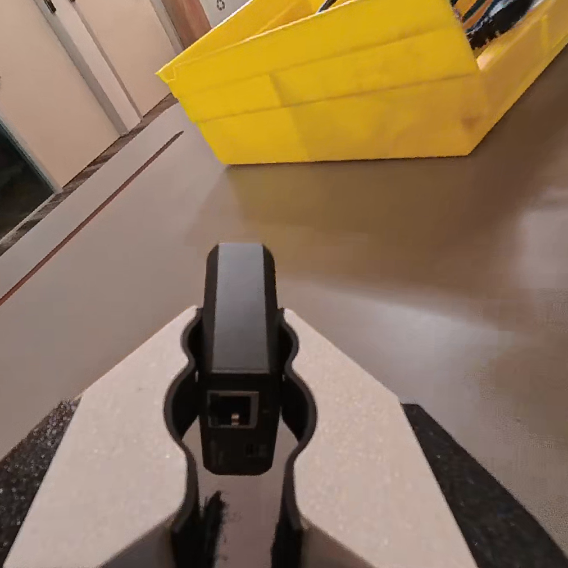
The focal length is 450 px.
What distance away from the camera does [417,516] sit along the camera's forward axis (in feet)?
0.226

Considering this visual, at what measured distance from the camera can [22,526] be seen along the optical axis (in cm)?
6.0

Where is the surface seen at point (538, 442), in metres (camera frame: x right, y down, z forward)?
(0.083, 0.054, 0.152)

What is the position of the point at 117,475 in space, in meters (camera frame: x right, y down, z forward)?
(-0.029, 0.033, 0.071)

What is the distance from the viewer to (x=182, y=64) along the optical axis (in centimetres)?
40.7

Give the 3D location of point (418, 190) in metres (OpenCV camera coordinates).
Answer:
(0.081, -0.054, 0.306)

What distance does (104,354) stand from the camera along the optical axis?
0.309 meters

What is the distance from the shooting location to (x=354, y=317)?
23.6 cm

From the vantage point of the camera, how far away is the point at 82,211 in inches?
24.43

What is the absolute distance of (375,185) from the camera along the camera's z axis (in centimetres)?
33.2

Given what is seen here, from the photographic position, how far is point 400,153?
0.338 m

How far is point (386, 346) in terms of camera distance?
21.1 cm
